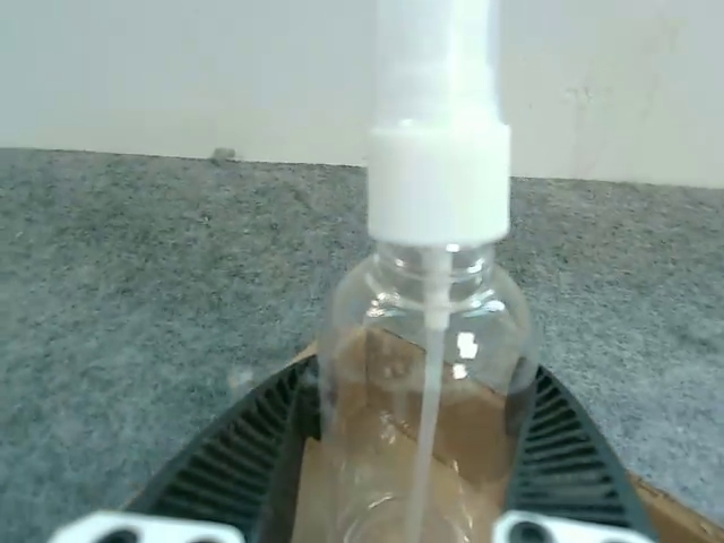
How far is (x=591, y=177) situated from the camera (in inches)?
12.51

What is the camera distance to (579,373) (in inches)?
8.02

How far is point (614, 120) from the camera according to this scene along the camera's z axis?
0.956 feet

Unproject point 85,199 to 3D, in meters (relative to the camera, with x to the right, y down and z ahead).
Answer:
(-0.138, -0.035, 0.245)

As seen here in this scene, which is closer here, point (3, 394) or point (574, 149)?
point (3, 394)

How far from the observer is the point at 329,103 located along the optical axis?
271 mm

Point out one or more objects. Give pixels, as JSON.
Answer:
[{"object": "clear bottle", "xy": [420, 328]}]

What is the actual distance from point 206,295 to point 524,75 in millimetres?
195

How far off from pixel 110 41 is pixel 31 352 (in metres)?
0.15

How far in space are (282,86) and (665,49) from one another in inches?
7.88

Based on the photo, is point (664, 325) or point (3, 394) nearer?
point (3, 394)

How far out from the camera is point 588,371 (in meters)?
0.20

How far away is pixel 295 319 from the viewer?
0.21 metres

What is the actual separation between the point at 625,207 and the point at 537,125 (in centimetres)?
6.9

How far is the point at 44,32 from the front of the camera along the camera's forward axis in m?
0.24

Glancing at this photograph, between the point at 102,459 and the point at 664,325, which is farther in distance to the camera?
the point at 664,325

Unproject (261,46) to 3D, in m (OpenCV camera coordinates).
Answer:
(-0.055, -0.109, 0.249)

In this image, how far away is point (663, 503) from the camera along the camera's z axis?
12.7cm
